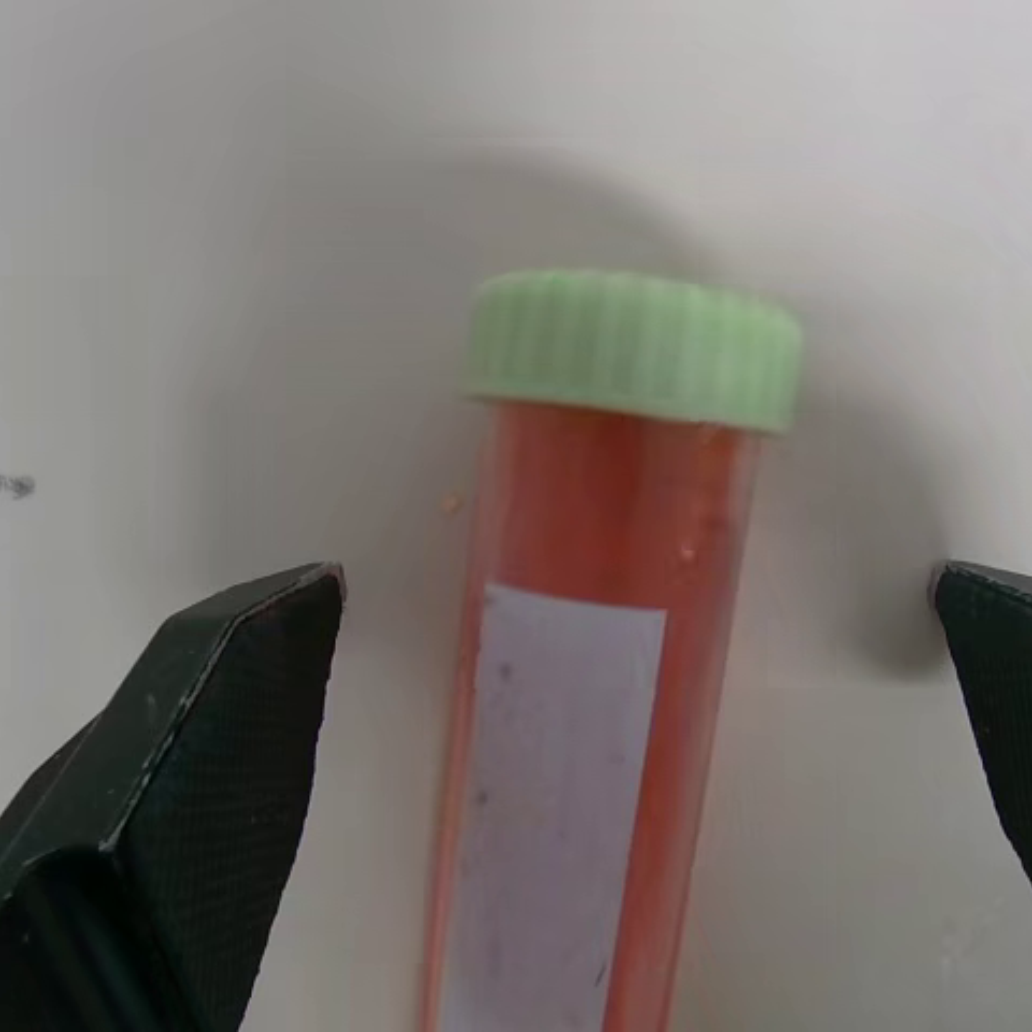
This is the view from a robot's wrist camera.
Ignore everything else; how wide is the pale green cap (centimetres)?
around 1.3 cm
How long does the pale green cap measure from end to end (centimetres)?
around 3.5 cm
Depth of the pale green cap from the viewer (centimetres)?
around 7.8 cm
